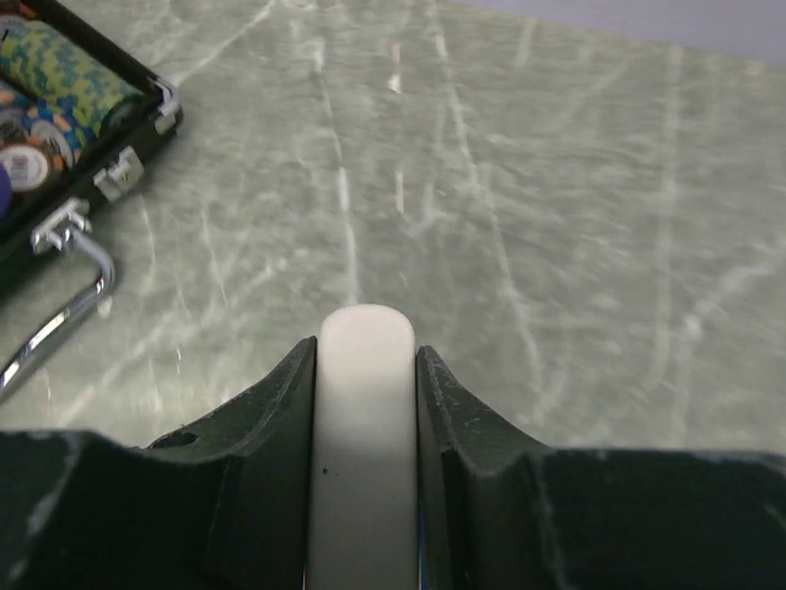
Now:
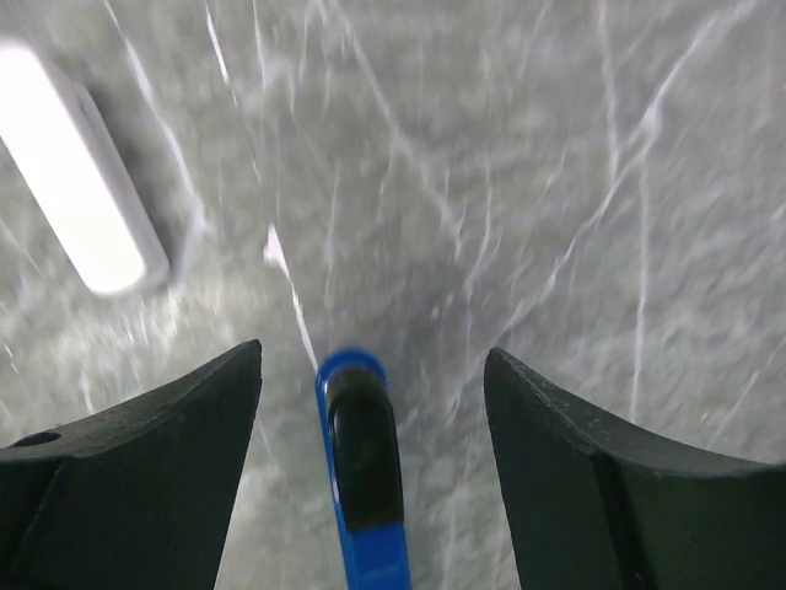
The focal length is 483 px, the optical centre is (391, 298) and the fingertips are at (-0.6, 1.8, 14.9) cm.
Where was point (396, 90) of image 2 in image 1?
[514, 251]
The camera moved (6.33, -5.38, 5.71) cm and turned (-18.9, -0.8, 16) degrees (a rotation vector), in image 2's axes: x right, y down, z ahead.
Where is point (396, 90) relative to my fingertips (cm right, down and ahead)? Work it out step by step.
In image 1: (514, 251)
Lens distortion: small
Corrected for the turn = (514, 251) rotated by (18.9, 0.8, -16) degrees = (491, 41)
Disparity in x = 491 - 396 = 95 px
Pixels from centre = 491 - 391 = 100 px
Depth = (focal length * move right - pixels from centre * move ahead) / disparity = (483 * 6.33 - 100 * 5.71) / 95 = (3057.39 - 571) / 95 = 2486.39 / 95 = 26.2 cm
Right of the camera = (x - centre x) * depth / focal length = (396 - 391) * 26.2 / 483 = 0.3 cm
Down from the camera = (y - centre y) * depth / focal length = (90 - 298) * 26.2 / 483 = -11.3 cm
From the fingertips = (right, down, depth) - fingertips = (0.3, -11.3, 26.2) - (-0.6, 1.8, 14.9) = (0.9, -13.1, 11.3) cm
If I closed now, would that point be between the fingertips? no
